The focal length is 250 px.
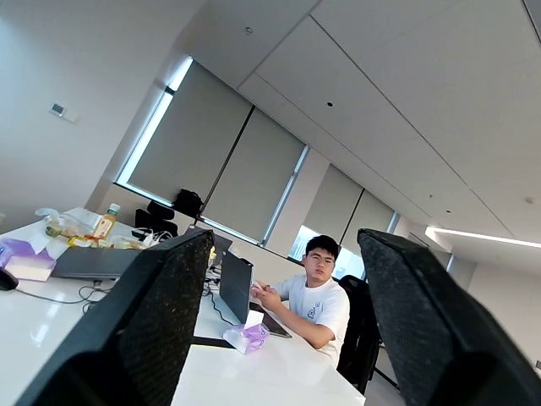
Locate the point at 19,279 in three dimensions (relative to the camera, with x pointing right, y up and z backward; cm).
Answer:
(-61.1, -14.0, -59.8)

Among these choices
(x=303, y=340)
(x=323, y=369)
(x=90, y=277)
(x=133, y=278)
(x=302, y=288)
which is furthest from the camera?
(x=302, y=288)

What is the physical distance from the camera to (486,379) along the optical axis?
46 mm

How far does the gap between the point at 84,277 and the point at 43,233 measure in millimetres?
421

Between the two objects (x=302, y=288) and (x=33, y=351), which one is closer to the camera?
(x=33, y=351)

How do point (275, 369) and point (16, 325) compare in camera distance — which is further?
point (275, 369)

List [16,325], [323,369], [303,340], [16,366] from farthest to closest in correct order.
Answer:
[303,340] > [323,369] > [16,325] > [16,366]

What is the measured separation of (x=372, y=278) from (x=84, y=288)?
0.85m

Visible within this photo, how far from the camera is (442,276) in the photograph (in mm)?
63

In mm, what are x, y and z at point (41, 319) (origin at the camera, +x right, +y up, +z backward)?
(-474, -198, -507)

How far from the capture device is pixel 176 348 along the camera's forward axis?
74 mm

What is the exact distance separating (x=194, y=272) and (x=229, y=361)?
710 millimetres

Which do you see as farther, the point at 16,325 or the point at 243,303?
the point at 243,303

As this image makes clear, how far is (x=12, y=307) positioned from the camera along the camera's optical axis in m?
0.50

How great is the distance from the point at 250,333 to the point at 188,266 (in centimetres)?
79.3

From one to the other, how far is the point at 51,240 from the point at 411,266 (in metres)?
1.22

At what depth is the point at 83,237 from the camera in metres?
0.99

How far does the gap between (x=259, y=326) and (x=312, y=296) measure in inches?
25.09

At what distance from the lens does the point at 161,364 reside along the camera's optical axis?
6.6cm

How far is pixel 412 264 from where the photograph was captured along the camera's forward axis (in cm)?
6.7

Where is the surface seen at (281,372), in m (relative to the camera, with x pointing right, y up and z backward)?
(0.006, -0.452, -0.762)

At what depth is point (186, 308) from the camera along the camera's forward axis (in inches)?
3.14

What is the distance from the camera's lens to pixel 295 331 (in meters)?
1.20
